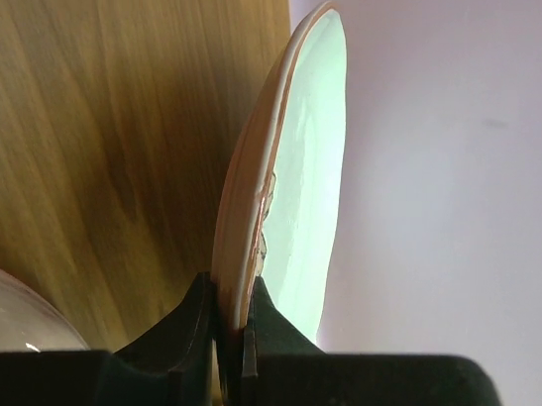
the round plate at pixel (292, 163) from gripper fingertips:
0.069 m.
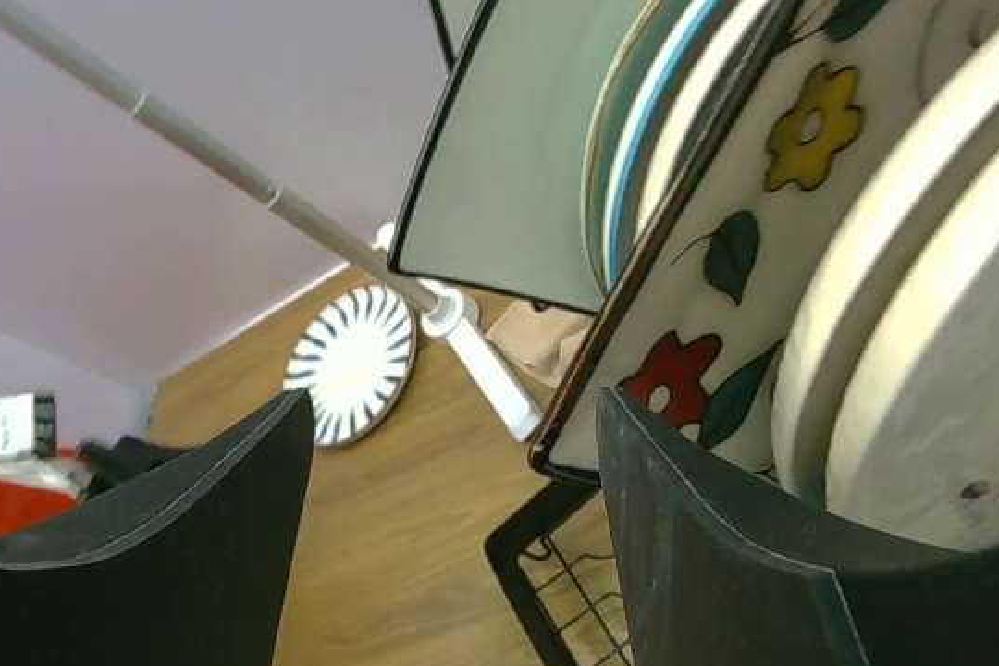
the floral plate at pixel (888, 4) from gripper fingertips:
0.140 m.
